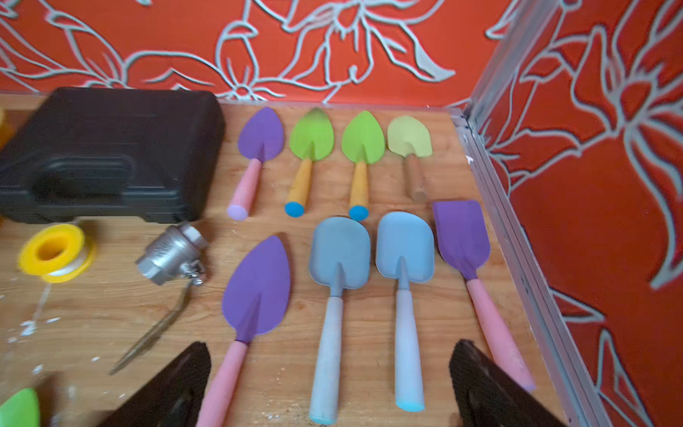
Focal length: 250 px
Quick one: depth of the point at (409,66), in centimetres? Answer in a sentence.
The point at (409,66) is at a depth of 49.2 cm.

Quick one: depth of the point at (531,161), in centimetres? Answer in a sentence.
The point at (531,161) is at a depth of 40.0 cm.

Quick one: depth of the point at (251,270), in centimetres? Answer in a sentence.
The point at (251,270) is at a depth of 29.3 cm.

